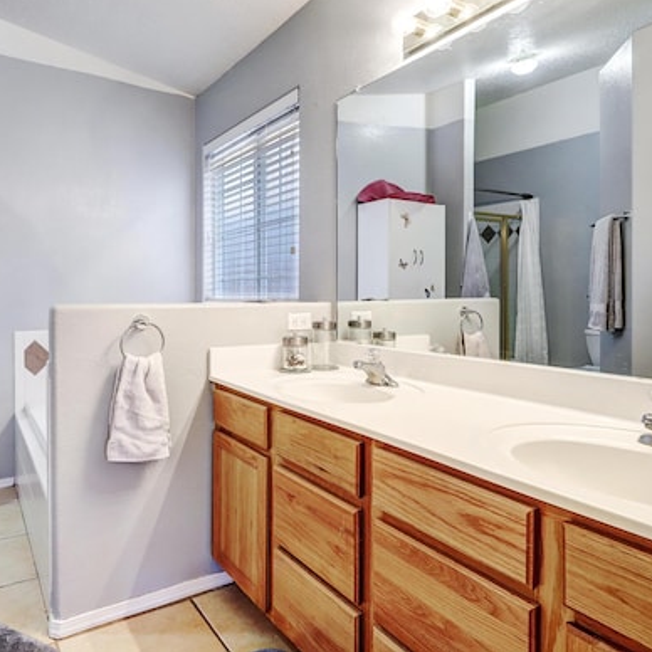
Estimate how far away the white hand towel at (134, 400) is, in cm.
173.5
